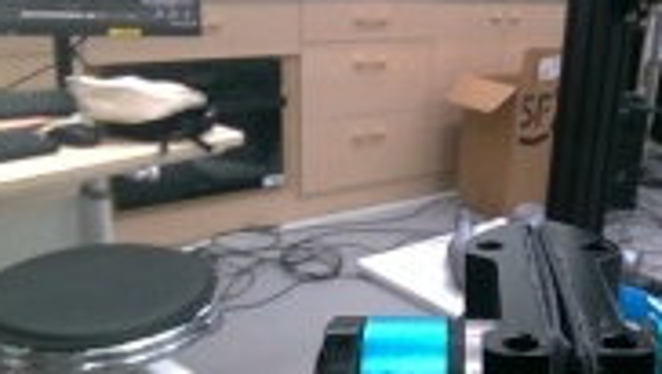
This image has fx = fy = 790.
(1) What is the depth value of pixel (354,56) (metres)? Digits only.
Solution: 2.93
(2) Which is further into the scene, pixel (412,266) or pixel (598,364)?
Solution: pixel (412,266)
(3) Out of pixel (154,295) and pixel (230,9), which is closer in?
Solution: pixel (154,295)
(4) How far into the scene is pixel (256,168), counting from the camera (metres)? Digits only.
Solution: 2.89
(5) Is pixel (445,85) less than 7 m out from the lens?
Solution: yes
